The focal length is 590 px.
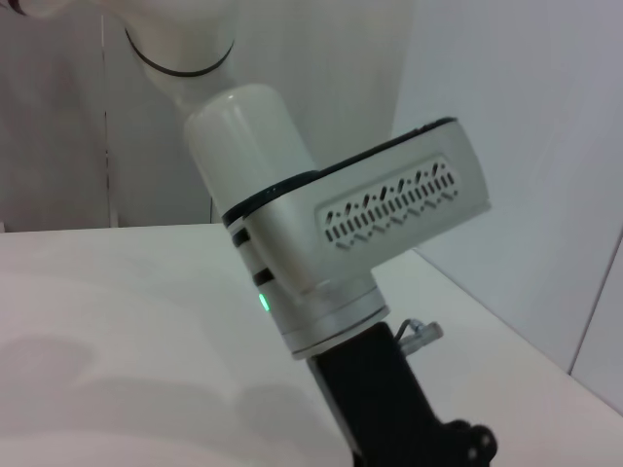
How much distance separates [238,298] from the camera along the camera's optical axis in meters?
0.606

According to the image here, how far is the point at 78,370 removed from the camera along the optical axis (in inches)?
18.64

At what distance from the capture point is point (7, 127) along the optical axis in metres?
1.561

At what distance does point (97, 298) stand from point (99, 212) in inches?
52.65

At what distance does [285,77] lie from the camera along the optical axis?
138.8 cm

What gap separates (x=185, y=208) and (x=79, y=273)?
123.8cm

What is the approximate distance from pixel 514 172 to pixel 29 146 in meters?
1.411

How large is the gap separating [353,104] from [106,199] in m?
0.953

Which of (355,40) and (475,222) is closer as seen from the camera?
(475,222)

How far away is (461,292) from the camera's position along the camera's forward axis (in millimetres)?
689

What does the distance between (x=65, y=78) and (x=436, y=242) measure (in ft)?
4.077

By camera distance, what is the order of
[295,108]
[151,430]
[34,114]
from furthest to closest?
[34,114] > [295,108] > [151,430]

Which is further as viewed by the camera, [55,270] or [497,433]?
[55,270]

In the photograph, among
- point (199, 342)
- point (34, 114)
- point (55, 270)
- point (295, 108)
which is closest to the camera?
point (199, 342)

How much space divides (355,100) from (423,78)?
411 mm

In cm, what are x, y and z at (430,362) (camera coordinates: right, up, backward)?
(10.6, -11.9, -55.4)

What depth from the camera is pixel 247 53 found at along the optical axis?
156.7 cm

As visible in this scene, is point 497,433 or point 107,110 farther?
point 107,110

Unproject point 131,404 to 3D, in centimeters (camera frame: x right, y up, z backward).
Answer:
(-14.0, -12.7, -44.7)

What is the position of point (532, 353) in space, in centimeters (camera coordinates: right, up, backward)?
(21.4, -11.8, -59.2)

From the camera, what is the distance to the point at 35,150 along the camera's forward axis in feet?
5.325

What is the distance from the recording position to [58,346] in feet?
1.631

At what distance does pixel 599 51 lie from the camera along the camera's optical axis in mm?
520
